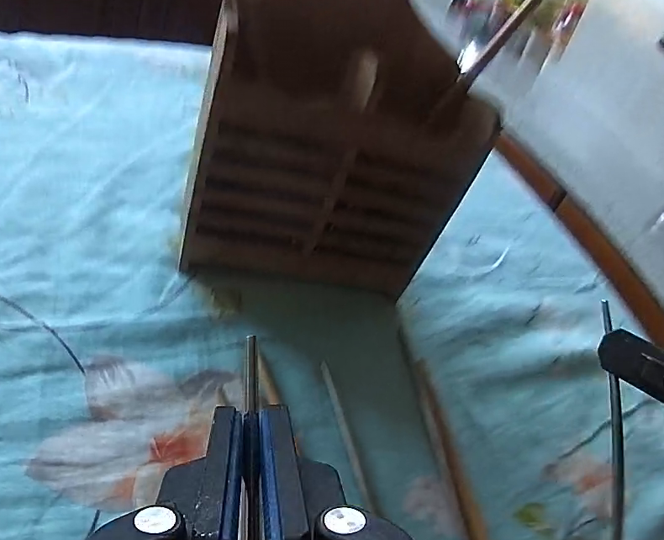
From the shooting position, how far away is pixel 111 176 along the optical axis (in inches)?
12.40

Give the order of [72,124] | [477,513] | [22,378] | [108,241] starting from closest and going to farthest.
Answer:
1. [22,378]
2. [477,513]
3. [108,241]
4. [72,124]

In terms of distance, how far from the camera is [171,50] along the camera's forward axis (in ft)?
1.612

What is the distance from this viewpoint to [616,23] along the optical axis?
0.763 meters

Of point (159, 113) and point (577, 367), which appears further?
point (159, 113)

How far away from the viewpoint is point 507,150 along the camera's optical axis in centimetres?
63.7

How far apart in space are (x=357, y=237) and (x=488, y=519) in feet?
0.543

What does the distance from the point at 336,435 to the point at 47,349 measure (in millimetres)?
141

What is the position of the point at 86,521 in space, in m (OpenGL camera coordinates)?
(-0.089, -0.095, -0.162)

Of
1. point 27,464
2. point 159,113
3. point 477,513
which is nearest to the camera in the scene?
point 27,464

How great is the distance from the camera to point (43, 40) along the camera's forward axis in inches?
16.72

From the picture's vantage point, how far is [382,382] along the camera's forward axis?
0.273m

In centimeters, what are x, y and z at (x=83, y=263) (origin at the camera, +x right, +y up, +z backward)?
(-13.0, 0.4, -25.2)

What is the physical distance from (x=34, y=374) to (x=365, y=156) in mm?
185

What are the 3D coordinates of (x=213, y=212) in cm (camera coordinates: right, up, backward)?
(-5.9, 2.9, -25.6)

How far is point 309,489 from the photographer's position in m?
0.085

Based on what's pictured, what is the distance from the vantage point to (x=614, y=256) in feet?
1.652

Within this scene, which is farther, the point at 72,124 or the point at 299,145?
the point at 72,124

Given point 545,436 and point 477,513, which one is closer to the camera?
point 477,513

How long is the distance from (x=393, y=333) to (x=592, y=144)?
0.563 metres

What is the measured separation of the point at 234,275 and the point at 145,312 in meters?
0.059

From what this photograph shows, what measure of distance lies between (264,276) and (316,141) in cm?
9.0

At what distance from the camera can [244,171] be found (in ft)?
0.796
